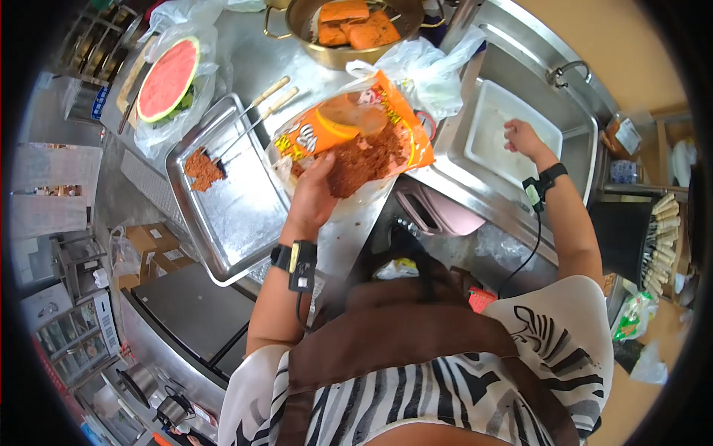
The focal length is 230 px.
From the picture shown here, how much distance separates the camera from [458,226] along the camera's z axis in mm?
771

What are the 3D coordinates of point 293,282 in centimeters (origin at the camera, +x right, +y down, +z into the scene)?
(-8.6, 8.8, 28.5)

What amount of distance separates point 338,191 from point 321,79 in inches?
11.03

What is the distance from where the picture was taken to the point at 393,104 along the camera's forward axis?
15.11 inches

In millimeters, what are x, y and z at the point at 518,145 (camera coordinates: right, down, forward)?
(326, -144, 367)

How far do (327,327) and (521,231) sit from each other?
510mm

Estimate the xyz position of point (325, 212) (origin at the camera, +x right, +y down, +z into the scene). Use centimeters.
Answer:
(-5.2, -0.5, 35.5)

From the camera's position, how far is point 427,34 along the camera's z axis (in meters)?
0.390

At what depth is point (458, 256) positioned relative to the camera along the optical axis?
1254mm

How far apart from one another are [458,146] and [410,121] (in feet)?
1.111

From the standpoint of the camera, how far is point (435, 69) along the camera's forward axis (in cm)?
37.0

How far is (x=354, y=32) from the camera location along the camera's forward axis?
381mm

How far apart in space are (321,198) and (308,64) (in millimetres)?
351

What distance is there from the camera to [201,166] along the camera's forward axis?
462 millimetres

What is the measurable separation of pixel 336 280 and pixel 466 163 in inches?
20.08

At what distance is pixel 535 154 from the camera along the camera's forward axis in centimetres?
31.9

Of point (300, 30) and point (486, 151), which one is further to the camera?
point (486, 151)

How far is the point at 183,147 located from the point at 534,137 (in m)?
0.821

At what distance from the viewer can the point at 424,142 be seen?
417mm
